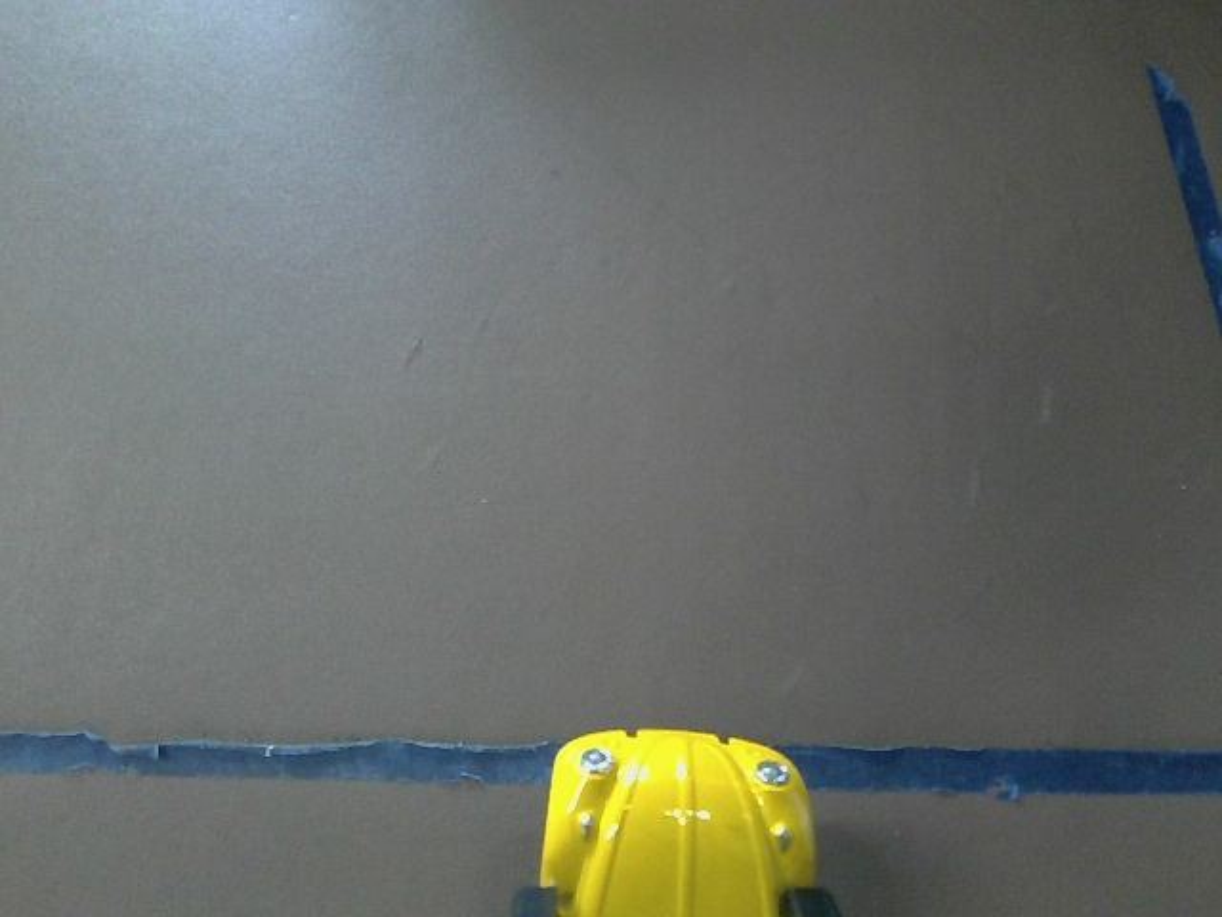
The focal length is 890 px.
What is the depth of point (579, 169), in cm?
27.2
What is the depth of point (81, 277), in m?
0.257
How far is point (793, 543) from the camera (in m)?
0.229
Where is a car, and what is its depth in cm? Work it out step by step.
Position in the image: (673, 822)
Edges: (547, 823), (812, 823)
Size in the image = 812 - 547 = 265 px
Physical size ≈ 4.7 cm
Depth = focal length · physical size / size in the image = 890 · 4.7 / 265 = 15.8 cm
